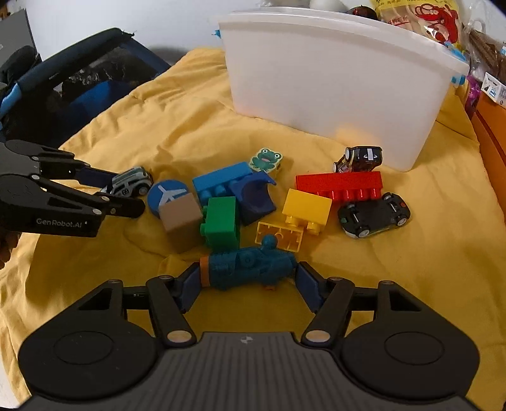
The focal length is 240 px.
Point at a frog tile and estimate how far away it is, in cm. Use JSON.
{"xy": [266, 158], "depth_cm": 21.5}
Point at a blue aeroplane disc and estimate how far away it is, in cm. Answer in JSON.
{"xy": [168, 193], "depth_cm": 20.1}
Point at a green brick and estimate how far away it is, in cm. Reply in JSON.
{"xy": [221, 224], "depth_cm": 15.4}
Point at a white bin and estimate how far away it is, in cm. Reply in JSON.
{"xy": [332, 95], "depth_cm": 20.3}
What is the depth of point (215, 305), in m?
0.148
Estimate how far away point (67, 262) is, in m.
0.166
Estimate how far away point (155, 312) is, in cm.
6.8
